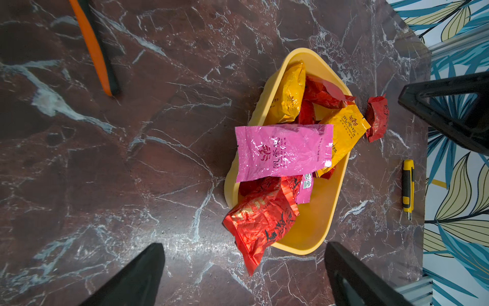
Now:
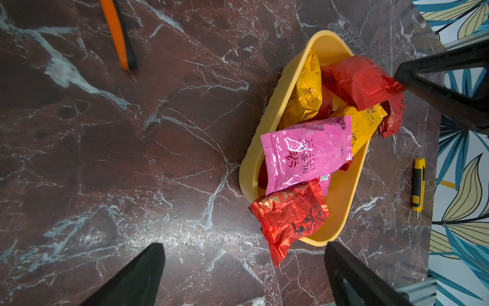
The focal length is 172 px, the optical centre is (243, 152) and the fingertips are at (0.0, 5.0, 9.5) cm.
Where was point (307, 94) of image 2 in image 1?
[289, 101]
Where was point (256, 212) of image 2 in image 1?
[229, 225]
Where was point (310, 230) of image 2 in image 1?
[282, 234]
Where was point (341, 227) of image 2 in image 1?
[326, 233]
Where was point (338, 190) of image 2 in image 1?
[321, 197]
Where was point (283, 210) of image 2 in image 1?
[256, 220]
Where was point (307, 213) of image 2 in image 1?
[279, 219]
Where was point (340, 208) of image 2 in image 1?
[324, 214]
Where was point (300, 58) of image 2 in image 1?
[279, 72]
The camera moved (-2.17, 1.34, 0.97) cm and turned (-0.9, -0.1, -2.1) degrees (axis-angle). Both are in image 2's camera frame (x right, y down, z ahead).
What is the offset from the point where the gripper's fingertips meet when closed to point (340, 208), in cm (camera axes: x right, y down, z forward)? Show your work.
Same point in image 1: (324, 214)
Lens distortion: small
Corrected for the turn = (324, 214) rotated by (0.9, 0.1, 2.1) degrees = (322, 214)
Shift in x = 322 - 340 = -18 px
Pixels from centre = 322 - 243 = 79 px
Depth = (focal length · move right - pixels from centre · move ahead) / shift = (172 · (-2.17) - 79 · 0.97) / (-18) = (-373.24 - 76.63) / (-18) = -449.87 / (-18) = 25.0 cm
Right of the camera ≈ 14.0 cm
Down from the camera ≈ 7.7 cm
From the fingertips = (right, down, depth) - fingertips = (14.0, 7.7, 25.0) - (0.0, 5.0, 9.5) = (14.0, 2.7, 15.5) cm
Between the fingers? no
